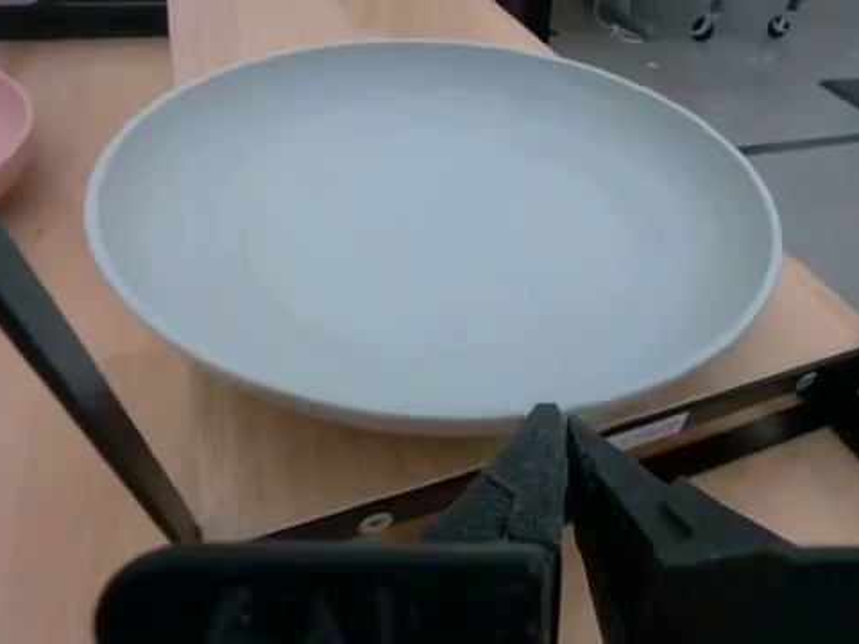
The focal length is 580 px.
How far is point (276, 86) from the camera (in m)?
0.203
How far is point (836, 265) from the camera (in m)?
1.704
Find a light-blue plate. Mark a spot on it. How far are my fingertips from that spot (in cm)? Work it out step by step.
Where the fingertips would meet: at (553, 425), depth ~ 10.9 cm
Light-blue plate: at (442, 233), depth ~ 19.1 cm
Forward = object depth - fingertip depth = 19.1 - 10.9 = 8.2 cm
Right of the fingertips ~ -2.8 cm
Down from the fingertips ~ -4.9 cm
Total distance = sqrt(forward**2 + right**2 + down**2) = sqrt(8.2**2 + (-2.8)**2 + (-4.9)**2) = 10.0 cm
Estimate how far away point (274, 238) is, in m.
0.178
